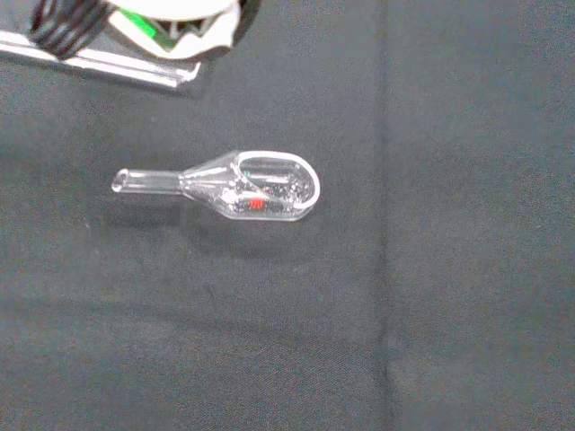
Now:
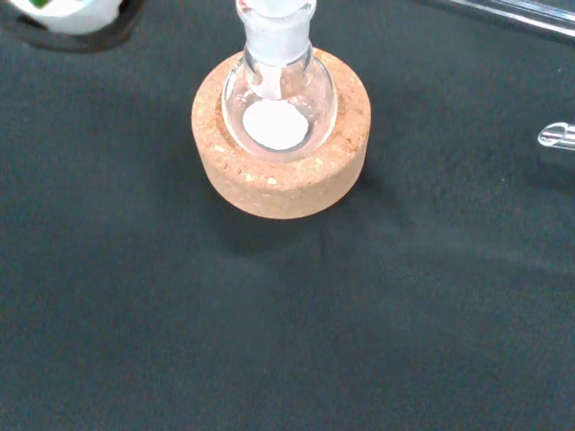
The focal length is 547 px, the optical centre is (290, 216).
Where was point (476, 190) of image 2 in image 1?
[59, 238]
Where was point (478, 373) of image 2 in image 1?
[33, 412]
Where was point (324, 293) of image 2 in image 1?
out of view
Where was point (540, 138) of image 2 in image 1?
[113, 185]
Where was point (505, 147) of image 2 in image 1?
[93, 195]
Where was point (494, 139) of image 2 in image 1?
[84, 188]
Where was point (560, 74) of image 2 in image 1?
[154, 124]
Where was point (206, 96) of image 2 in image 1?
out of view
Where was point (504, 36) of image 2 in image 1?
[108, 92]
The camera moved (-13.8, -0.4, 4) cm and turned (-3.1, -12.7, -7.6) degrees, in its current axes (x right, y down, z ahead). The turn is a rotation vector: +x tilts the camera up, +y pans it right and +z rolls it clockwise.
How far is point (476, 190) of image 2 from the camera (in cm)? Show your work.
Match in image 1: (59, 238)
Lens distortion: small
Without the rotation = (59, 238) rotated by (3.1, 12.7, 7.6) degrees = (192, 187)
Disparity in x = 192 - 476 = -284 px
Pixels from centre = 192 - 290 = -98 px
Depth = (focal length * move right - pixels from centre * move ahead) / disparity = (547 * (-13.8) - (-98) * 4) / (-284) = (-7548.6 - (-392)) / (-284) = -7156.6 / (-284) = 25.2 cm
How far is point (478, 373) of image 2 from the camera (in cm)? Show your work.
Match in image 1: (33, 412)
Lens distortion: small
Without the rotation = (33, 412) rotated by (3.1, 12.7, 7.6) degrees = (153, 341)
Disparity in x = 153 - 478 = -325 px
Pixels from centre = 153 - 290 = -137 px
Depth = (focal length * move right - pixels from centre * move ahead) / disparity = (547 * (-13.8) - (-137) * 4) / (-325) = (-7548.6 - (-548)) / (-325) = -7000.6 / (-325) = 21.5 cm
